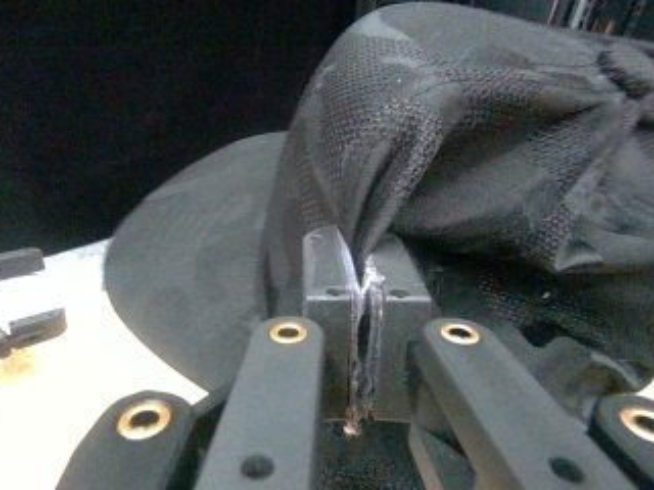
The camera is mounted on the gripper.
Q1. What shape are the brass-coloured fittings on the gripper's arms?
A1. Round, like rings

Q2. Which is nearer to us in this shot, pixel (x=438, y=358) or the fabric near (x=485, y=174)?
A2. pixel (x=438, y=358)

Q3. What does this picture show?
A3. A dark robotic gripper pinches a piece of dark, partly mesh-textured fabric above a pale surface, with a dark background behind.

